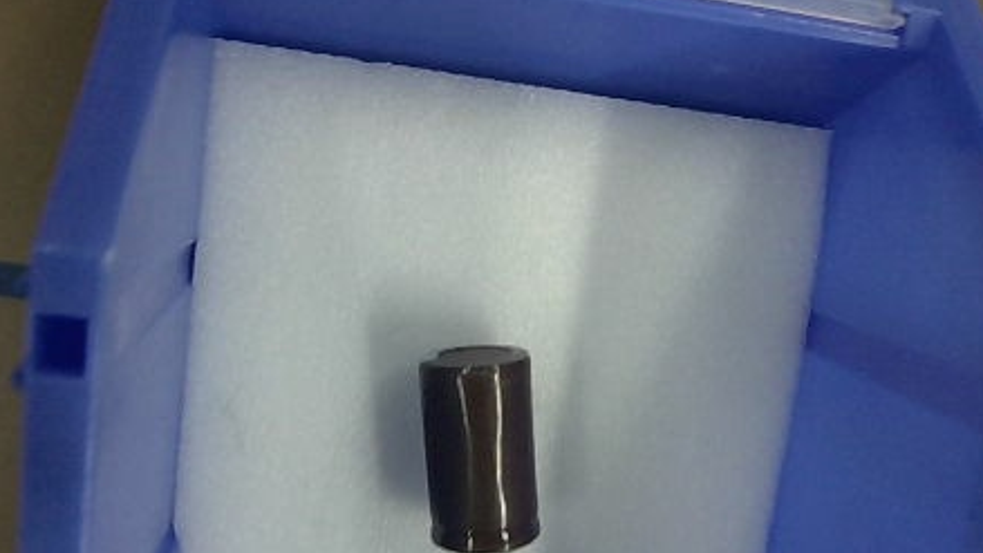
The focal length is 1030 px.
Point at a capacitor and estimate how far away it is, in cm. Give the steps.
Location: (478, 446)
Edges: (427, 453), (534, 446)
Size in the image = √((534 - 427)² + (453 - 446)²) = 107 px
Real size ≈ 2.9 cm
Distance = focal length · real size / size in the image = 1030 · 2.9 / 107 = 27.9 cm
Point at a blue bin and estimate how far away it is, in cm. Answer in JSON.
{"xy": [923, 332], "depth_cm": 25.9}
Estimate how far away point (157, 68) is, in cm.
19.7
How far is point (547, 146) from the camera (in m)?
0.294
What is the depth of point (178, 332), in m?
0.264
